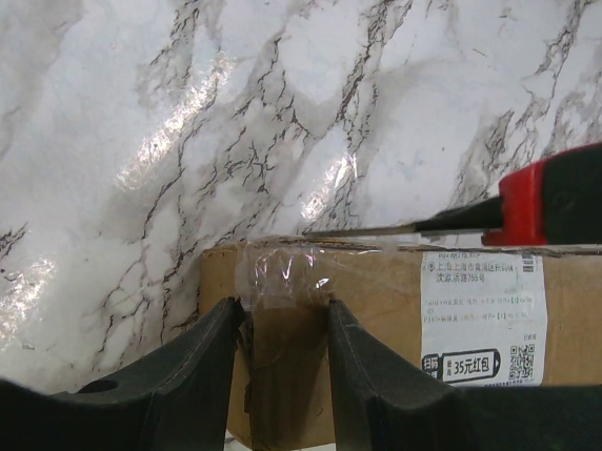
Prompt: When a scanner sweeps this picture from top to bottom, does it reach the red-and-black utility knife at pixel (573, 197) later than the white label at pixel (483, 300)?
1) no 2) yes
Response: 1

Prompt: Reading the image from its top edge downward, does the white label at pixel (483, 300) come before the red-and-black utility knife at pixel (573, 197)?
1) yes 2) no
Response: 2

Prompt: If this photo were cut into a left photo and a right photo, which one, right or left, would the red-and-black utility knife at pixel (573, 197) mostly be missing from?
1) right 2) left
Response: 2

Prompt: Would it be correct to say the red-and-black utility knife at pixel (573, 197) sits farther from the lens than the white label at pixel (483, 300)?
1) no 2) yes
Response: 1

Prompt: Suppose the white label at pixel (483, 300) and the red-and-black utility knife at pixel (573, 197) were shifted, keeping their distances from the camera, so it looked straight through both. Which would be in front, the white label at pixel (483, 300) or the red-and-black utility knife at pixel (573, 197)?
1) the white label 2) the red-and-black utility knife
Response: 2

